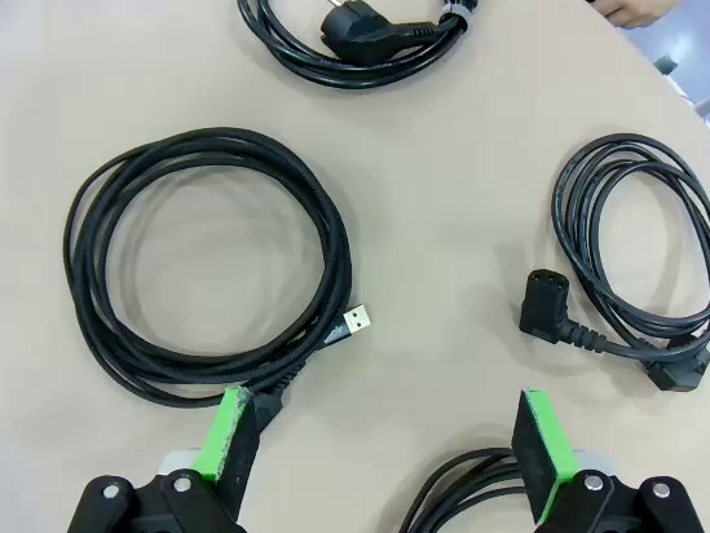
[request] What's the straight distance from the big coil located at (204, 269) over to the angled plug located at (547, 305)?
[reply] 0.187 m
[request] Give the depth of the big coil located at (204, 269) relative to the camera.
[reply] 0.243 m
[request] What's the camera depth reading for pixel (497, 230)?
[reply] 0.267 m
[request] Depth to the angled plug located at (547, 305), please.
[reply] 0.240 m
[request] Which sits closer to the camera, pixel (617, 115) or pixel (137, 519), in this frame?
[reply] pixel (137, 519)
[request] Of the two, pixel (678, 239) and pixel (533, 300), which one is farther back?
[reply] pixel (678, 239)
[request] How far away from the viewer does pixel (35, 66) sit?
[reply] 0.243 m
